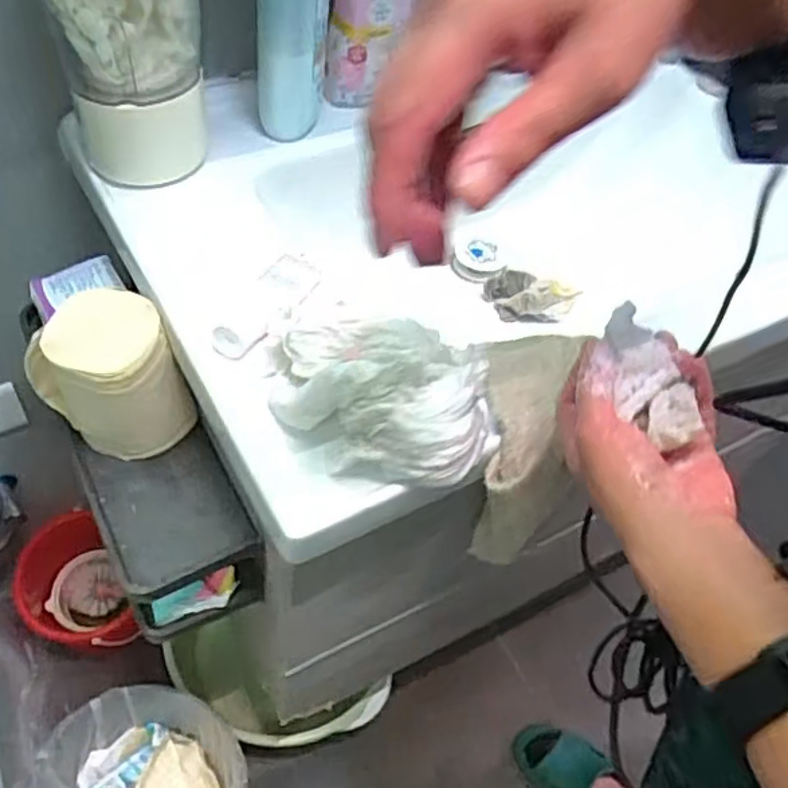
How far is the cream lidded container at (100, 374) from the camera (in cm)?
63.0
